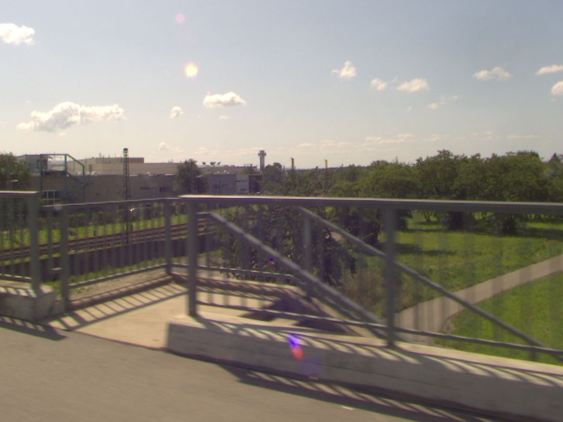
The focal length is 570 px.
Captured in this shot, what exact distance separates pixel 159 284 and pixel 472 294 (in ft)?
79.9

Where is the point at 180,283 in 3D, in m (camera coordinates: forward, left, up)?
(47.75, 8.43, -5.80)

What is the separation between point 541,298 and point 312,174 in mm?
19983

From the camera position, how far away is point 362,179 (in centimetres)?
7483

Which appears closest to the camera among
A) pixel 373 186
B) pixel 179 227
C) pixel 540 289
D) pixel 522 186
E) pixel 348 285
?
pixel 179 227

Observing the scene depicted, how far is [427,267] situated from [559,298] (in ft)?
38.0

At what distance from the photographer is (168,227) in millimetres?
7045

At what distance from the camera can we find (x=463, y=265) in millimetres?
55386

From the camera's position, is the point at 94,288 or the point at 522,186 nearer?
the point at 94,288

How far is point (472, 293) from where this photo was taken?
45.3 meters

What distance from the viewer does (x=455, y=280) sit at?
48968mm

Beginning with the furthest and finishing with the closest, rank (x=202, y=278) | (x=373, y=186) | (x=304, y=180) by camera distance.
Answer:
(x=373, y=186), (x=202, y=278), (x=304, y=180)

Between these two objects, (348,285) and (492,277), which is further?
(492,277)

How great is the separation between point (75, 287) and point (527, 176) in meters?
61.3

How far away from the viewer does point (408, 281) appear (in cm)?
4511

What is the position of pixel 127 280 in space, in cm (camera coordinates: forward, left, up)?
(4960, 1352, -577)

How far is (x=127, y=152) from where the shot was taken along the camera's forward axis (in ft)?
248

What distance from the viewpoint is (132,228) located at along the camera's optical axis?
252 inches

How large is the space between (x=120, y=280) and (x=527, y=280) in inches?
1371

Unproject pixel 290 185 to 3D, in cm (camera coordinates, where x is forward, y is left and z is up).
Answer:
(3487, -50, 151)

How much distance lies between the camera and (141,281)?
160ft

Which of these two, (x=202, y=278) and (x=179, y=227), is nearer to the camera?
(x=179, y=227)

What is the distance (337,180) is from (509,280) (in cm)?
2451
